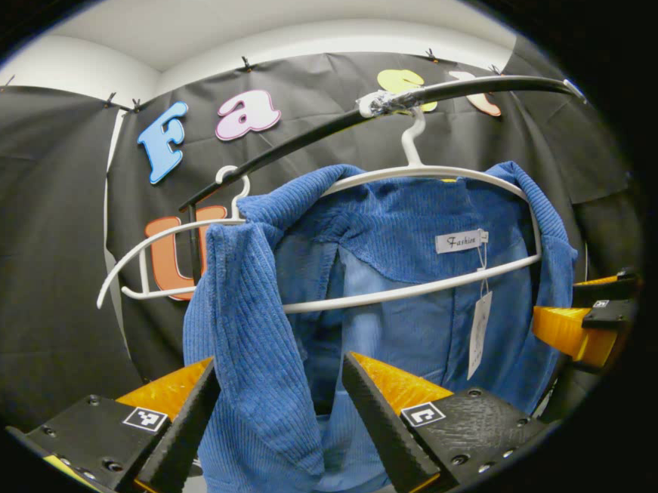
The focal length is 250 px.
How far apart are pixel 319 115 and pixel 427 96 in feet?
1.87

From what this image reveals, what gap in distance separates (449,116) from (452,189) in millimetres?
612

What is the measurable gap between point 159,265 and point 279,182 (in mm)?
461

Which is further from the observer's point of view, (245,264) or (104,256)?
(104,256)

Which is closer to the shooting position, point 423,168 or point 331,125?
point 423,168

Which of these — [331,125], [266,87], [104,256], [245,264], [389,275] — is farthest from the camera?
[266,87]

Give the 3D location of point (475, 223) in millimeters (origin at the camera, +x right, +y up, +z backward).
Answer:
(112, 20, -158)

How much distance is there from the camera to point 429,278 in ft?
0.52

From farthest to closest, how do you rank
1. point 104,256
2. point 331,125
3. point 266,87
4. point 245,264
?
point 266,87, point 104,256, point 331,125, point 245,264

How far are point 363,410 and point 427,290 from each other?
9.4cm

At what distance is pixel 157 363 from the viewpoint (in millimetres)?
568

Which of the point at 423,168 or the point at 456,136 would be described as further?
the point at 456,136

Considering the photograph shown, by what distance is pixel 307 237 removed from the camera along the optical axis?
0.16 metres

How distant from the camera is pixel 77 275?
41.5 cm

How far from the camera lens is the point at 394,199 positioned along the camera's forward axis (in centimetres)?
16.2

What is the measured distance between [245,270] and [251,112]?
72.9cm

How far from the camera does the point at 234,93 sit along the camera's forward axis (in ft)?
2.05

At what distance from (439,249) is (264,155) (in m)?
0.21

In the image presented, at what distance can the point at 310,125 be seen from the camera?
0.62 meters

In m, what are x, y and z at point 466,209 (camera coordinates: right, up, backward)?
(0.105, 0.031, -0.158)

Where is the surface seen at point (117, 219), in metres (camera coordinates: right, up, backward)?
(-0.712, 0.118, -0.586)

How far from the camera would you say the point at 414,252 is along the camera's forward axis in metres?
0.16

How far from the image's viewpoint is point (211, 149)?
617 millimetres
